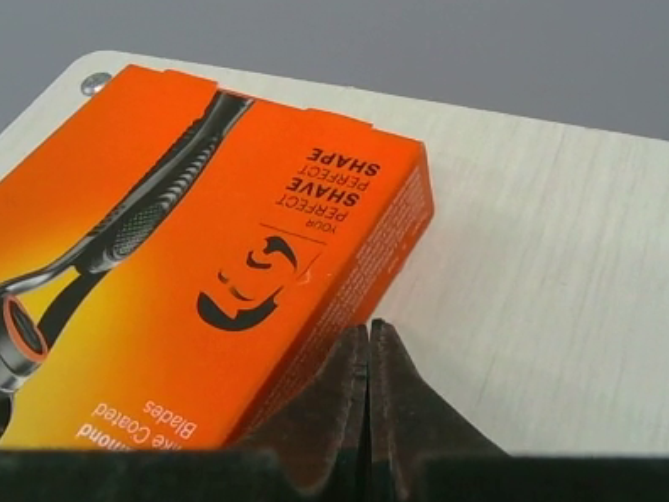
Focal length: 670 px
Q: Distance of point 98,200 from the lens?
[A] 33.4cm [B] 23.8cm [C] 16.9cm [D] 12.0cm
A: [C]
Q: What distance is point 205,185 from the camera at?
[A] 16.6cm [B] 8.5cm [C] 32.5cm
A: [A]
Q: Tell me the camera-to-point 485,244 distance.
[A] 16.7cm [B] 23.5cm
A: [A]
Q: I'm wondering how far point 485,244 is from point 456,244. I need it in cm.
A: 0.7cm
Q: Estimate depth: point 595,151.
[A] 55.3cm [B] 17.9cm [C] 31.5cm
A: [B]
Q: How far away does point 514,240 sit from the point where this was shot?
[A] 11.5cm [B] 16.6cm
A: [B]
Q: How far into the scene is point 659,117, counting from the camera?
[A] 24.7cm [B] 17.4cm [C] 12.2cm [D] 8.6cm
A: [A]
